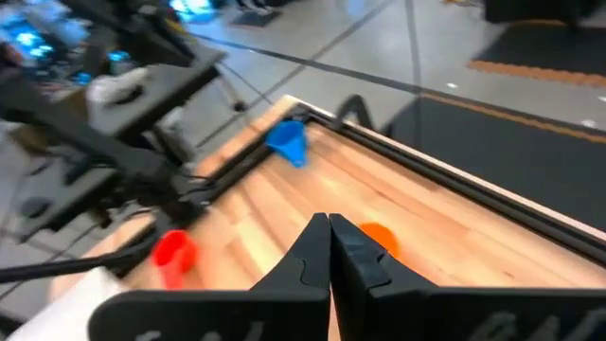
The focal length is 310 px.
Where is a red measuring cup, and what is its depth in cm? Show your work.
Location: (175, 249)
Endpoints: (162, 278), (186, 234)
Size in pixels = sqrt((186 - 162)**2 + (278 - 234)**2) = 50 px
Physical size ~ 8.5 cm
Depth = focal length * physical size / size in pixels = 310 * 8.5 / 50 = 52.7 cm
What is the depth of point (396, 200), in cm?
48.9
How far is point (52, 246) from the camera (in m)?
2.423
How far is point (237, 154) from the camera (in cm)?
73.9
